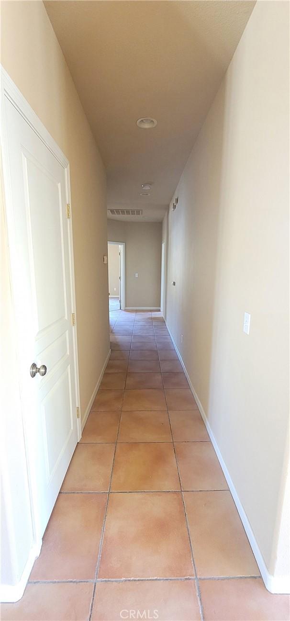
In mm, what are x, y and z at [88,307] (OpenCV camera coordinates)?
(-524, -31, 2408)

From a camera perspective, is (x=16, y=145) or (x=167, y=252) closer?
(x=16, y=145)

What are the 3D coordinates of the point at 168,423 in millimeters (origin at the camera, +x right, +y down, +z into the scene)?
(201, 979, 2242)

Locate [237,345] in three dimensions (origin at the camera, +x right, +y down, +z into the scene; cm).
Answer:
(54, 20, 150)

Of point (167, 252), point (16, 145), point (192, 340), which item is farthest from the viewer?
point (167, 252)

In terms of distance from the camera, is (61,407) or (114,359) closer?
(61,407)

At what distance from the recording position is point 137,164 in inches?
131

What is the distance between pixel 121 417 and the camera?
7.63ft

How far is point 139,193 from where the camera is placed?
4695 mm

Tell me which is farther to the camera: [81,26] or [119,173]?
[119,173]

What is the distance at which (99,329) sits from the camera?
3035 mm

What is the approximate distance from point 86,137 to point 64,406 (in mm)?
2207

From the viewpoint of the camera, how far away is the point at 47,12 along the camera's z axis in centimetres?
132

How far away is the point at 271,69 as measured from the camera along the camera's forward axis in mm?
1112

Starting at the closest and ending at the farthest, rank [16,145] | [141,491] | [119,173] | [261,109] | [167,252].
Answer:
[16,145], [261,109], [141,491], [119,173], [167,252]

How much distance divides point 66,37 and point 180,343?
3.14 metres

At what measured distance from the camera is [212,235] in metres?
2.02

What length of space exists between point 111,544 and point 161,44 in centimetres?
272

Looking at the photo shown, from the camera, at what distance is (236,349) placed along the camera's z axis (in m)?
1.51

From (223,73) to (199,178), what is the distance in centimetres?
84

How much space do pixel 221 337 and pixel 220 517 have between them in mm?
1025

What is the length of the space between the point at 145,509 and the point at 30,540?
60 centimetres

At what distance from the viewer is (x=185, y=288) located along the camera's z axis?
3.26 meters
